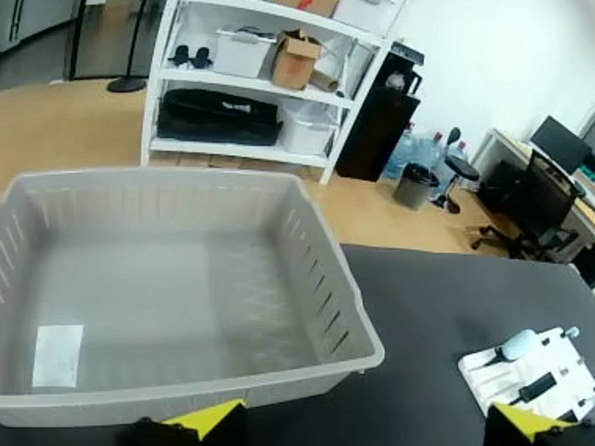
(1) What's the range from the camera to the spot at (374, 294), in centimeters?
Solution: 37.2
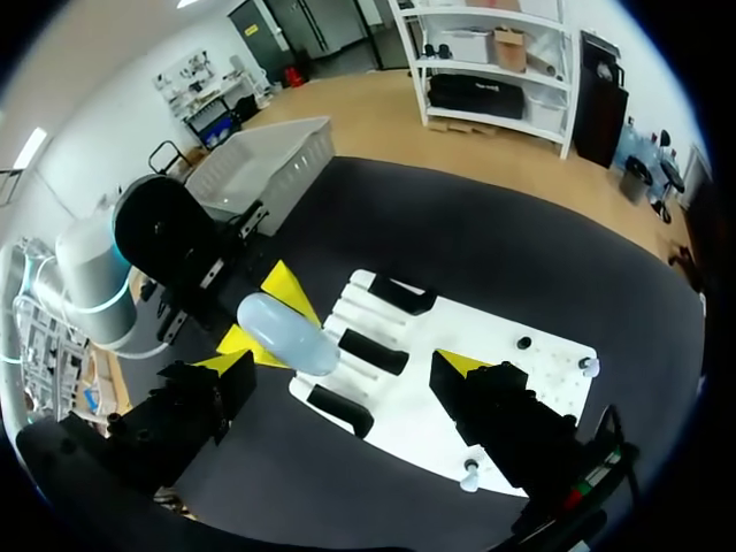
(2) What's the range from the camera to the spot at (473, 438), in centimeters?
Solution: 6.1
